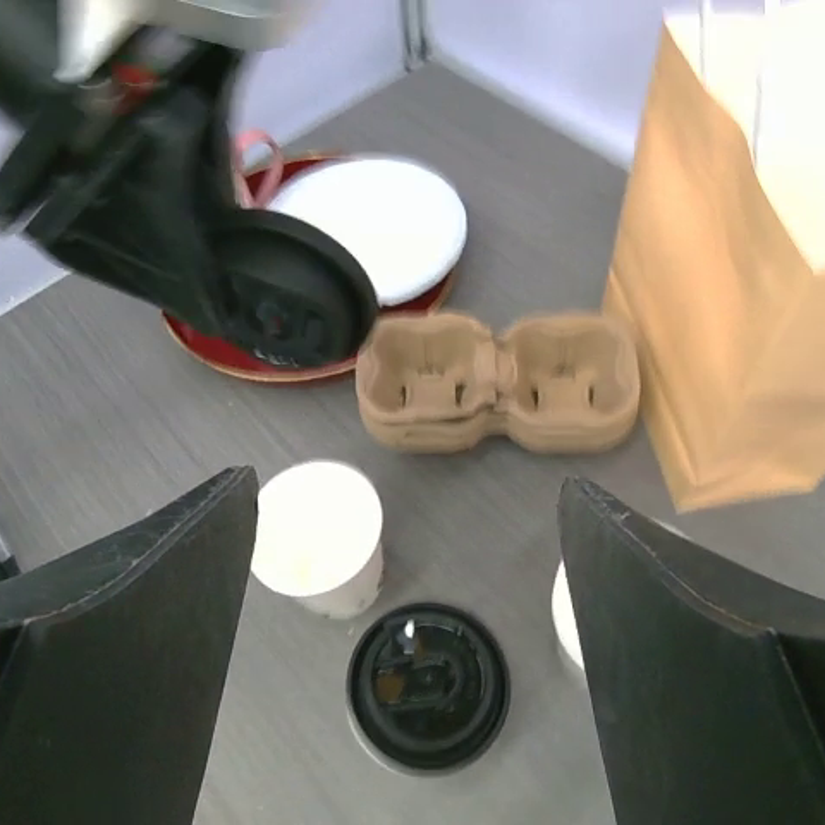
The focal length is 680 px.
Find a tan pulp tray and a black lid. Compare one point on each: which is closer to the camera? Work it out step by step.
Tan pulp tray: pixel (442, 385), depth ≈ 55.7 cm
Black lid: pixel (427, 688), depth ≈ 34.8 cm
Comparison: 34.8 < 55.7
Answer: black lid
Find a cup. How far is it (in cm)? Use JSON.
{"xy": [320, 514], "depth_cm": 42.7}
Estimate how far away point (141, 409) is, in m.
0.616
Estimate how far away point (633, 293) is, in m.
0.535
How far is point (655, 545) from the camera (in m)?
0.099
